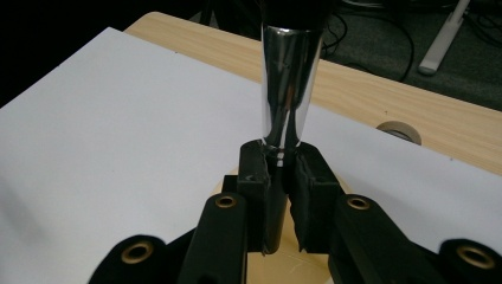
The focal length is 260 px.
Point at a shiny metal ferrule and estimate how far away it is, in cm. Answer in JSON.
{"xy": [291, 45], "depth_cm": 6.7}
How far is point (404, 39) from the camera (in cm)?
133.1
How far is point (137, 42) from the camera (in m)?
0.470
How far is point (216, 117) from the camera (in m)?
0.333
